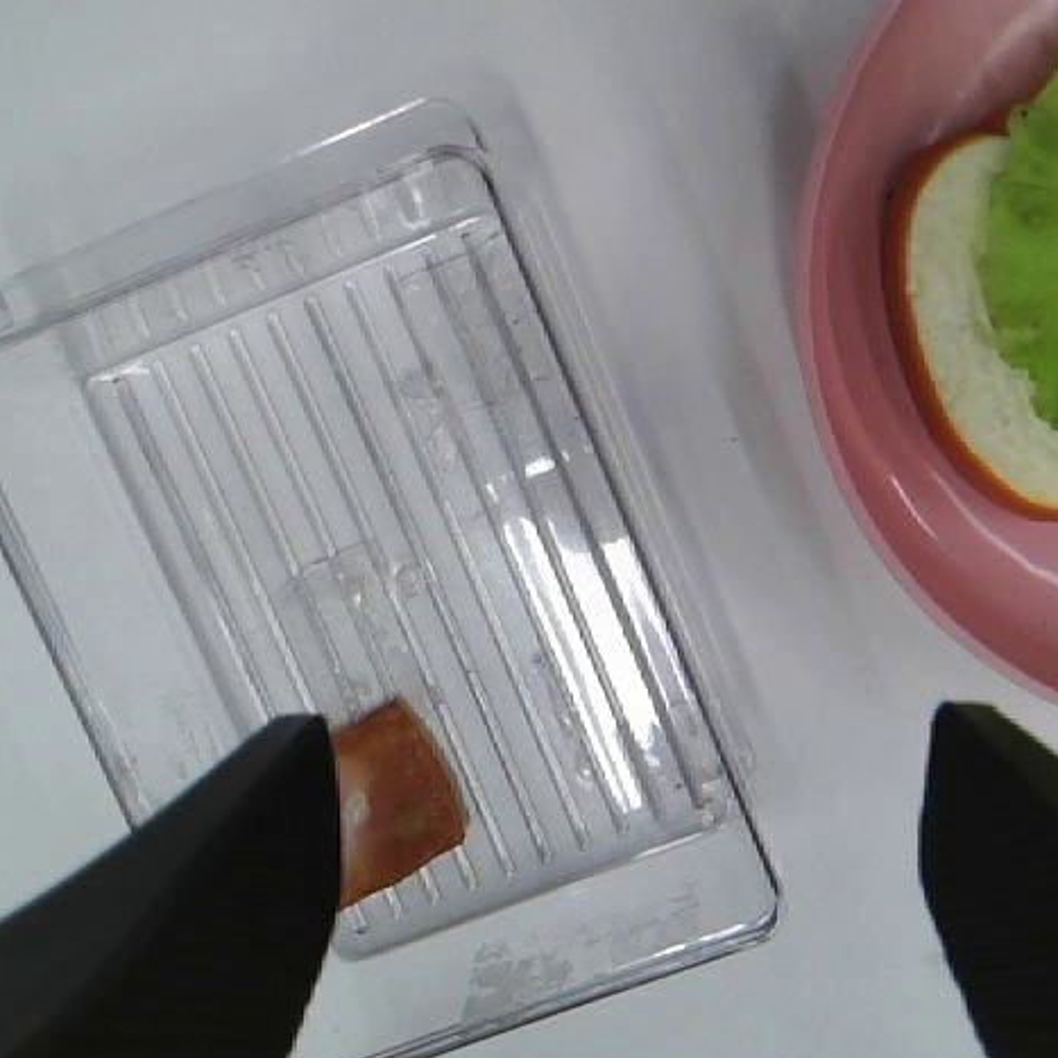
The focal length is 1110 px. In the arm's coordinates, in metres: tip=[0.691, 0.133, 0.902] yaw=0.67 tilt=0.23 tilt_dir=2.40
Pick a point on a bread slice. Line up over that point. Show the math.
Bread slice: at (975, 397)
Going straight down, the gripper lands at: (638, 525)
Offset right in the picture ≈ 0.078 m
Offset up in the picture ≈ 0.035 m
Picture right, in the arm's axes = (cos(yaw), sin(yaw)) = (cos(0.67), sin(0.67)) = (0.784, 0.621)
Picture up, in the arm's axes = (-sin(yaw), cos(yaw)) = (-0.621, 0.784)
Move = offset right × picture right + offset up × picture up = 0.078 × (0.784, 0.621) + 0.035 × (-0.621, 0.784) = (0.039, 0.076) m
Goal = tip + move = (0.691, 0.133) + (0.039, 0.076) = (0.730, 0.209) m
Length of the move = √(0.039² + 0.076²) = 0.085 m
Lined up before the move (within 0.02 m)? 0.085 ≥ 0.02, so no
